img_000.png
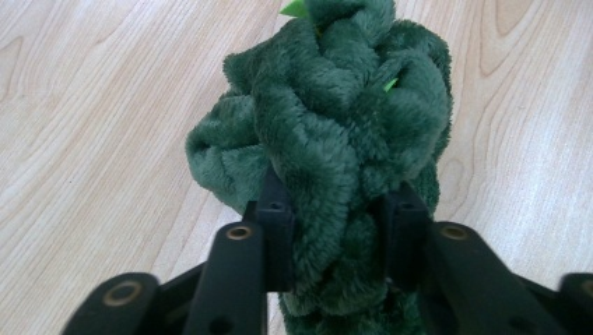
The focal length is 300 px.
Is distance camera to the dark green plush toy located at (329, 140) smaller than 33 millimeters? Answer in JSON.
{"estimate": false}

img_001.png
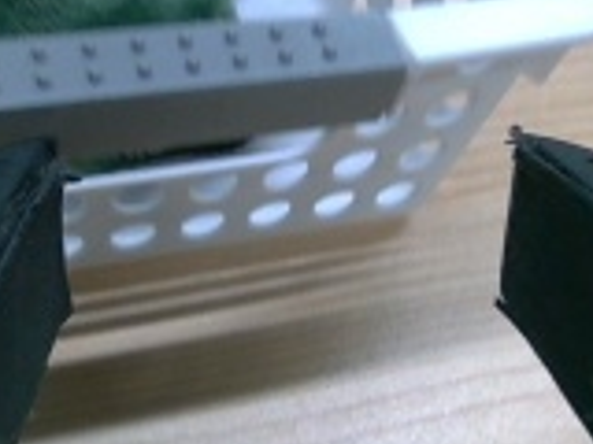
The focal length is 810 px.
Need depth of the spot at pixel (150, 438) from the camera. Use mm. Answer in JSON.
{"estimate_mm": 149}

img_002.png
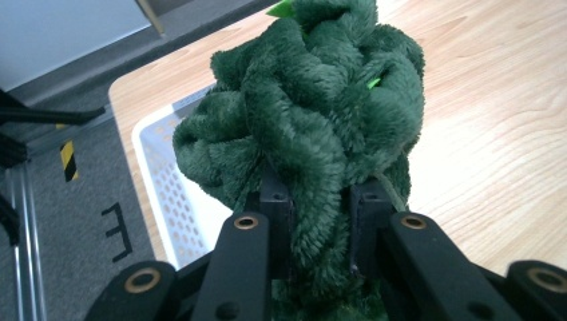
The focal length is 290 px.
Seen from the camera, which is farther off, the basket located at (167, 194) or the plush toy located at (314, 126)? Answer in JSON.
{"estimate": "basket"}

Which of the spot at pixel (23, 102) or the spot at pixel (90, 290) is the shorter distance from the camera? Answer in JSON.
{"estimate": "spot at pixel (90, 290)"}

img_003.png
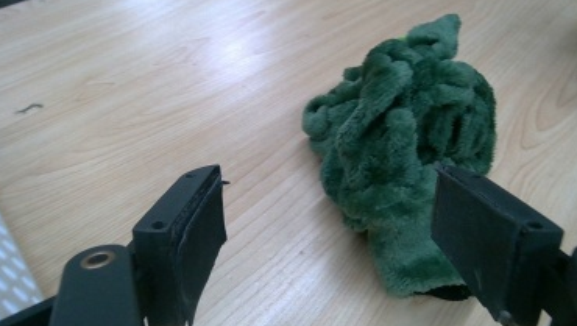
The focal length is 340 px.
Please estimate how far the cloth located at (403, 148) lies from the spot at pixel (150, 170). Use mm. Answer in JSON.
{"estimate_mm": 167}

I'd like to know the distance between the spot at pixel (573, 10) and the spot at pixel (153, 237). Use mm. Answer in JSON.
{"estimate_mm": 488}

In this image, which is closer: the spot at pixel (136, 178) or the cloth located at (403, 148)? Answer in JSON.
{"estimate": "cloth located at (403, 148)"}

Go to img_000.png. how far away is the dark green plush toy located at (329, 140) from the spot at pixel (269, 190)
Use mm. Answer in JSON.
{"estimate_mm": 22}

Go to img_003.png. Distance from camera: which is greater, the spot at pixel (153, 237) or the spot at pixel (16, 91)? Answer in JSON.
{"estimate": "spot at pixel (16, 91)"}

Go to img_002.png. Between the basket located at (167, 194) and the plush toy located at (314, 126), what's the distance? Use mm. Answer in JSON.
{"estimate_mm": 234}

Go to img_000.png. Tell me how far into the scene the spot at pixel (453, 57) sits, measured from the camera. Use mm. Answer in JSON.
{"estimate_mm": 172}

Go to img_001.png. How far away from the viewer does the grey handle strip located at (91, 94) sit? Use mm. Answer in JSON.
{"estimate_mm": 97}

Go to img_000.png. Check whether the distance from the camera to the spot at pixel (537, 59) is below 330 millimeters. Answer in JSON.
{"estimate": true}

